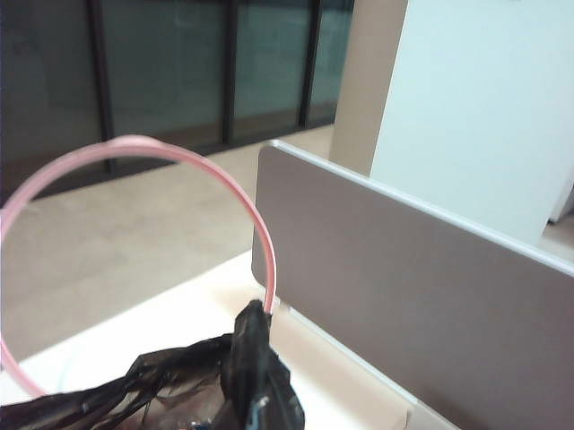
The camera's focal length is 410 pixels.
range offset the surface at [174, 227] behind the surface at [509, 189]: 52 cm
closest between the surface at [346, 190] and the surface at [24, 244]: the surface at [346, 190]
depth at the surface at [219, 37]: 321 cm
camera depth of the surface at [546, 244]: 285 cm
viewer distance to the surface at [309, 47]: 397 cm
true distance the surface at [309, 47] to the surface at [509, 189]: 262 cm
